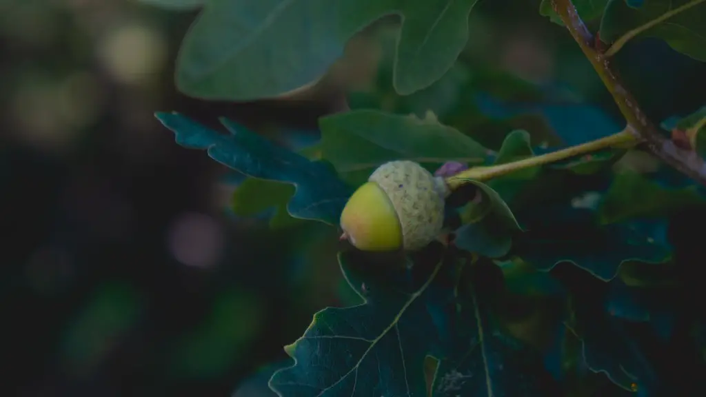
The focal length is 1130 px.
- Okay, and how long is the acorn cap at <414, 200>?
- 18 mm
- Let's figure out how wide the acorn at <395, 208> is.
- 19 mm
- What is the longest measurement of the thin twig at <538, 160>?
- 40 mm
